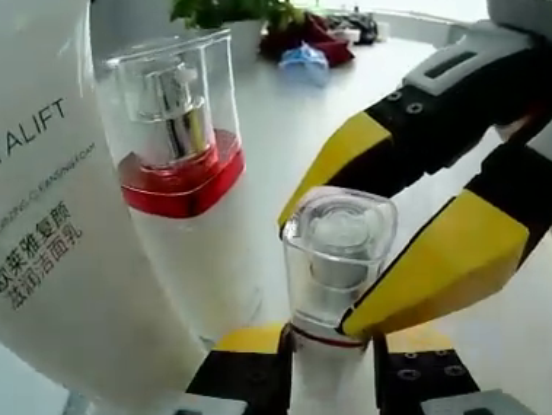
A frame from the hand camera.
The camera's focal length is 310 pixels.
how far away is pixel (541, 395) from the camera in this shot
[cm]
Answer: 11.1 centimeters
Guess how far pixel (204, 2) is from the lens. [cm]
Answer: 61.8 centimeters
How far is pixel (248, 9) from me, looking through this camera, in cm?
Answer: 61.2 centimeters
